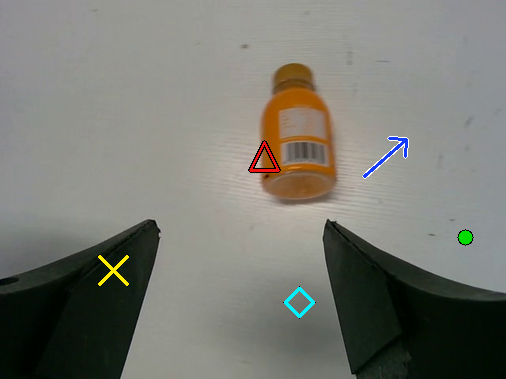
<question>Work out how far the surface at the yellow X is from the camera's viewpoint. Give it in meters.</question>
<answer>Close to 0.102 metres.</answer>
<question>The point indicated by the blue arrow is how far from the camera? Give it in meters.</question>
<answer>I'd say 0.291 metres.</answer>
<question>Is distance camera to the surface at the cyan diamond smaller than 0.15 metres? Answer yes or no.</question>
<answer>No</answer>
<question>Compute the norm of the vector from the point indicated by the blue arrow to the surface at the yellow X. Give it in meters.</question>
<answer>Around 0.279 metres, point to point.</answer>
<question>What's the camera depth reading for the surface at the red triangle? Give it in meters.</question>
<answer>That's 0.259 metres.</answer>
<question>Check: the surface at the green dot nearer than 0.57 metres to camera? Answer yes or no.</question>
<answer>Yes</answer>
